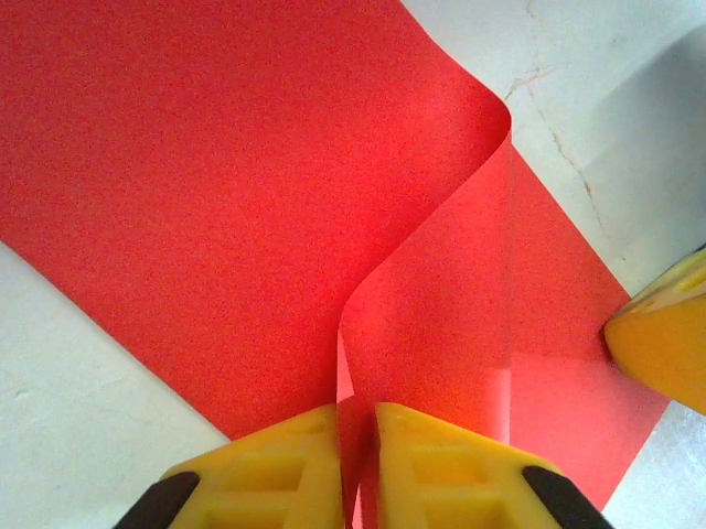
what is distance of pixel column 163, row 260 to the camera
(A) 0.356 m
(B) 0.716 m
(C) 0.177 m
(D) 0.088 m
(D) 0.088 m
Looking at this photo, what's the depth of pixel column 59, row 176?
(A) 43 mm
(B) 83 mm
(B) 83 mm
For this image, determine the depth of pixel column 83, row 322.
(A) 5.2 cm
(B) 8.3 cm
(B) 8.3 cm
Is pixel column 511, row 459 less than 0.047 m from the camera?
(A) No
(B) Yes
(A) No
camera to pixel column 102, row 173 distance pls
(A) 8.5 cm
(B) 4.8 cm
(A) 8.5 cm
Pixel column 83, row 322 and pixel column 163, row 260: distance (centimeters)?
1.9 cm.
